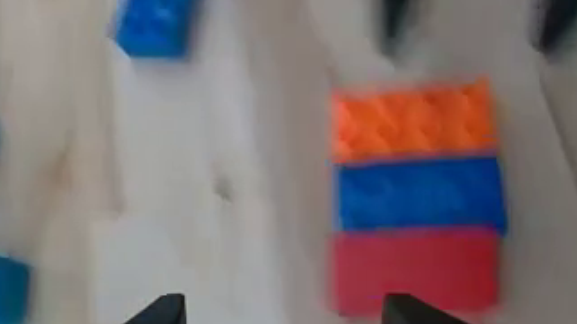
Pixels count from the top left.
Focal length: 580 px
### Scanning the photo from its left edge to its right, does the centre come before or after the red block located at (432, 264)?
before

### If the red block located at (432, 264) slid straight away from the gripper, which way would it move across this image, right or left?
right

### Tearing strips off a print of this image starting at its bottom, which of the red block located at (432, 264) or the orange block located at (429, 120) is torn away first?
the red block

